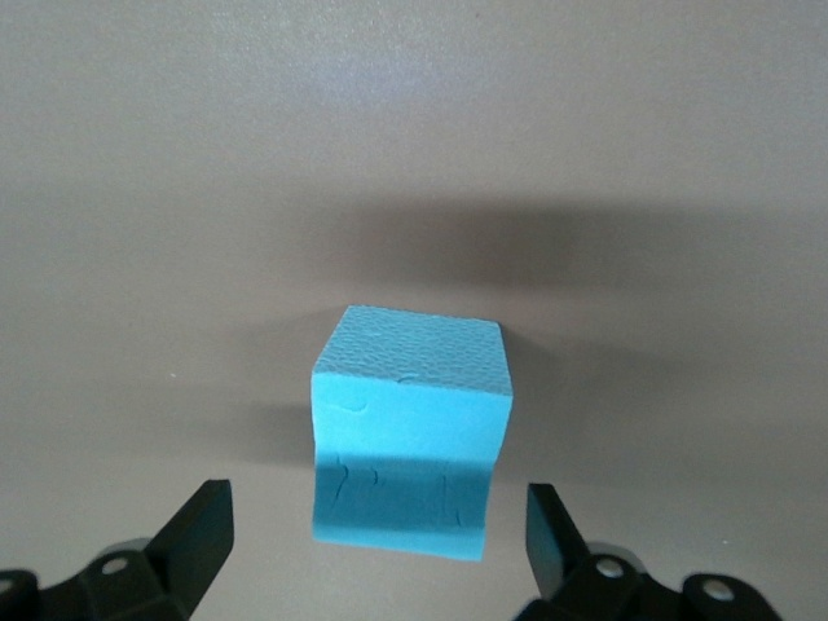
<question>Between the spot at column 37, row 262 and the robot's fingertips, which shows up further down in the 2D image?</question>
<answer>the robot's fingertips</answer>
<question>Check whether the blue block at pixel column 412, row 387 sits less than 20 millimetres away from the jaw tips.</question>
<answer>no</answer>
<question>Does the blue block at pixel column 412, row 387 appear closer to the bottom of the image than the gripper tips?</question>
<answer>no</answer>
